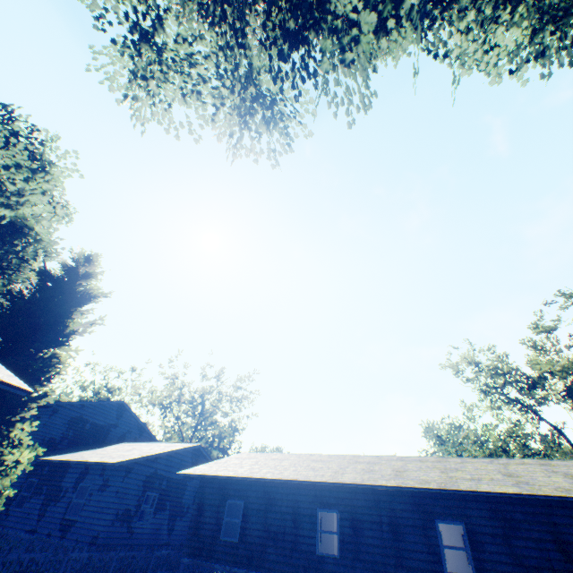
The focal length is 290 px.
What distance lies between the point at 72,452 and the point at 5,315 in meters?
10.5

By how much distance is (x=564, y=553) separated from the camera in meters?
9.84

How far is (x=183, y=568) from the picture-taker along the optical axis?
46.3 ft

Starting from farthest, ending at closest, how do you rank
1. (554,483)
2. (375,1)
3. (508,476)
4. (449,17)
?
(449,17), (508,476), (554,483), (375,1)

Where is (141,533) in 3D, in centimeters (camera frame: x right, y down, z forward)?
(-815, 1390, 1614)

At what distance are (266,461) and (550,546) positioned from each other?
43.0 feet

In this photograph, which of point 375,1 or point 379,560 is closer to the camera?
point 375,1

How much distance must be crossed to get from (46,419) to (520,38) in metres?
35.7

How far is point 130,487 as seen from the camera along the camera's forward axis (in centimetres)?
1602

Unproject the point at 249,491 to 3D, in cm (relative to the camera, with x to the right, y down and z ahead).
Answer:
(-195, 1075, 1505)

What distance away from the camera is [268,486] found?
14.8 meters

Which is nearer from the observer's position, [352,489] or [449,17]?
[352,489]

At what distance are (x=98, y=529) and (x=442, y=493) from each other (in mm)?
16579

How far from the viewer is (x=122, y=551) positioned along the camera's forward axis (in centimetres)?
1366

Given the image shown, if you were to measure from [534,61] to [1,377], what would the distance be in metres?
23.0

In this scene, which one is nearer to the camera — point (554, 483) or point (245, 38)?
point (554, 483)

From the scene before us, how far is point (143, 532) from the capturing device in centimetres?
1625

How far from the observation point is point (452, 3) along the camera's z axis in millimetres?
13617

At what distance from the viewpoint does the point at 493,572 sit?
1020 centimetres

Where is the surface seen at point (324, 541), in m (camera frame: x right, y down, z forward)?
(2.71, 18.11, 20.38)

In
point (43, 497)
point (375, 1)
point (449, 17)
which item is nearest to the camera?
point (375, 1)

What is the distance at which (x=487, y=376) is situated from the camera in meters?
29.7

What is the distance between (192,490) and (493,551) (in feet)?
57.8
